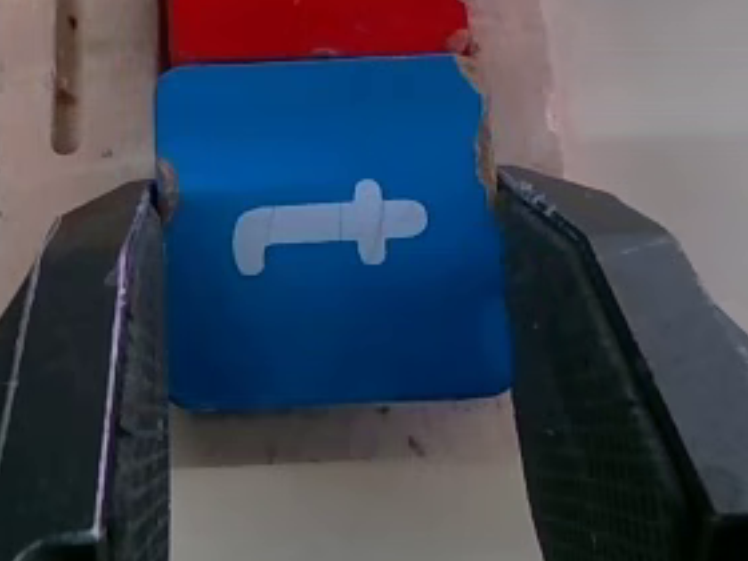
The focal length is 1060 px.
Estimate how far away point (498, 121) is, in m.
0.113
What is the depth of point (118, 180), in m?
0.111
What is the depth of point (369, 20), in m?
0.110
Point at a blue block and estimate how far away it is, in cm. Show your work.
Position in the image: (359, 295)
Opposite edges: (324, 59), (341, 401)
Size in the image = √((341 − 324)² + (401 − 59)²) = 342 px
Actual size ≈ 3.3 cm
Distance from the camera = focal length × actual size / size in the image = 1060 × 3.3 / 342 = 10.2 cm
